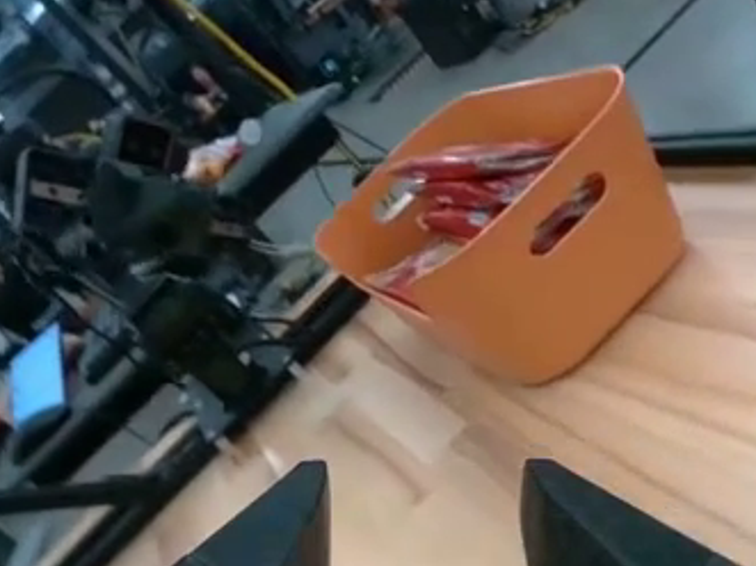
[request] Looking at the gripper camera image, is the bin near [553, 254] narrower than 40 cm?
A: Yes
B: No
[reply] A: Yes
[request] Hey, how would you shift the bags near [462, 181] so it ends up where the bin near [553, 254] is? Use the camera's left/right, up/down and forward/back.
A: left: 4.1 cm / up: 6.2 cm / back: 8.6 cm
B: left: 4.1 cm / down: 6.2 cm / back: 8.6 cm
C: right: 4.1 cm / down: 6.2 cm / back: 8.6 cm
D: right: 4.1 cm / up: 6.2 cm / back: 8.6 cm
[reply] C: right: 4.1 cm / down: 6.2 cm / back: 8.6 cm
